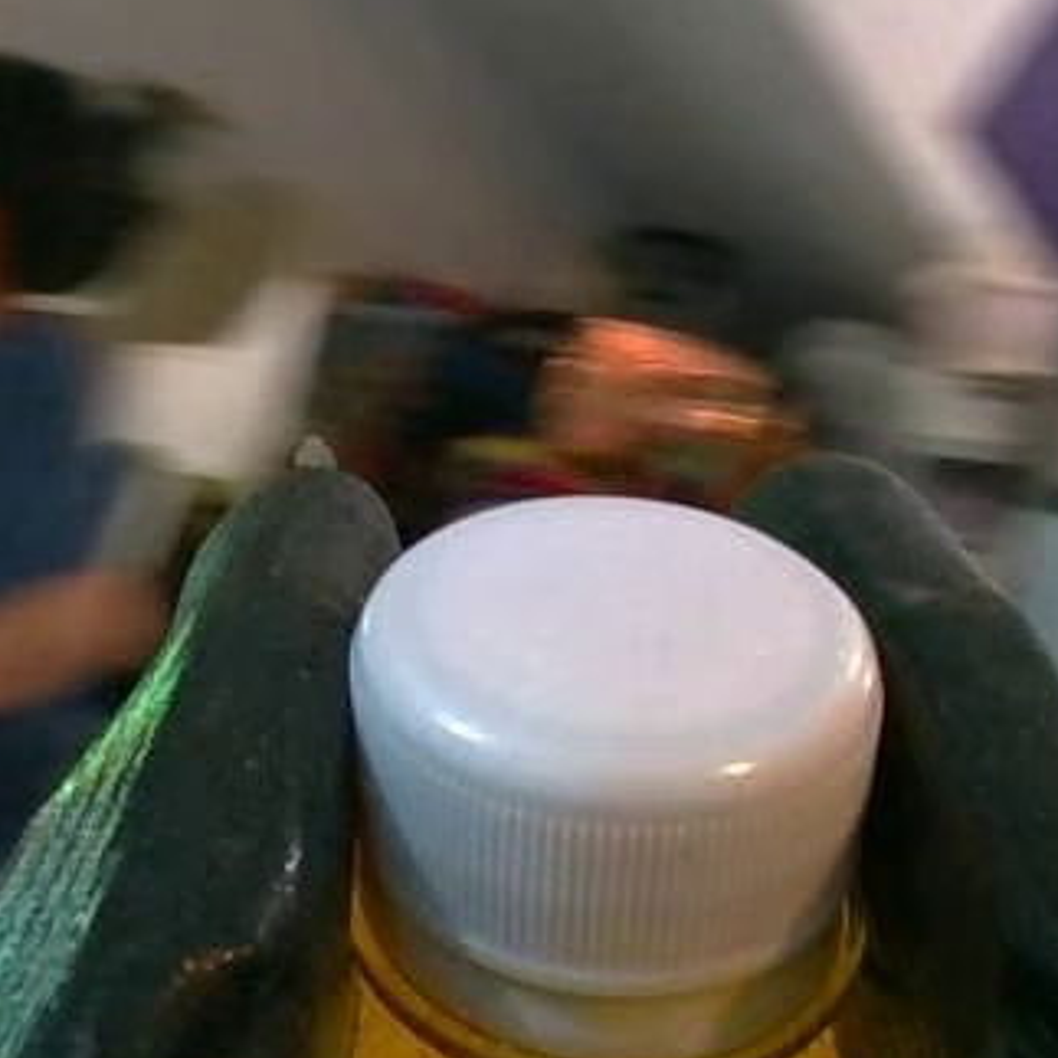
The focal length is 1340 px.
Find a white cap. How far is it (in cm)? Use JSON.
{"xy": [617, 699], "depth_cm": 6.4}
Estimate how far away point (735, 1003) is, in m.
0.065
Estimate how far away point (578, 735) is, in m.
0.062
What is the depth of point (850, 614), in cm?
7.1
